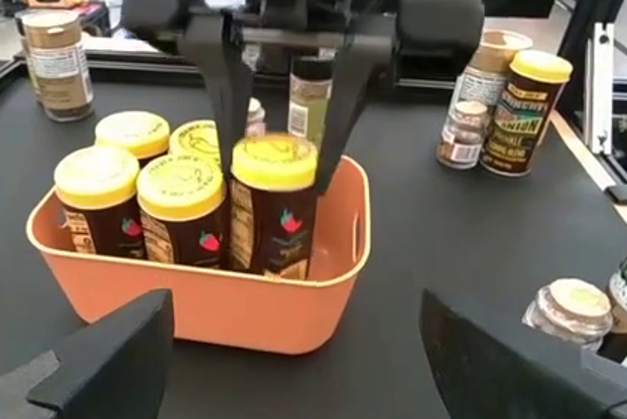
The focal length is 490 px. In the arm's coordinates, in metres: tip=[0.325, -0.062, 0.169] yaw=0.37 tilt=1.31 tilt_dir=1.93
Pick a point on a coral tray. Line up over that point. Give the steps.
Coral tray: at (216, 310)
Spot straight below the gripper: below the image
Error right in the image ≈ -0.024 m
Error up in the image ≈ 0.127 m
Image right, in the arm's axes = (cos(yaw), sin(yaw)) = (cos(0.37), sin(0.37)) = (0.932, 0.362)
Image up, in the arm's axes = (-sin(yaw), cos(yaw)) = (-0.362, 0.932)
Move = error right × image right + error up × image up = -0.024 × (0.932, 0.362) + 0.127 × (-0.362, 0.932) = (-0.068, 0.110) m
Target = tip + move = (0.325, -0.062) + (-0.068, 0.110) = (0.257, 0.048) m
Length of the move = √((-0.068)² + 0.110²) = 0.129 m
Already lined up (within 0.02 m)? 0.129 ≥ 0.02, so no
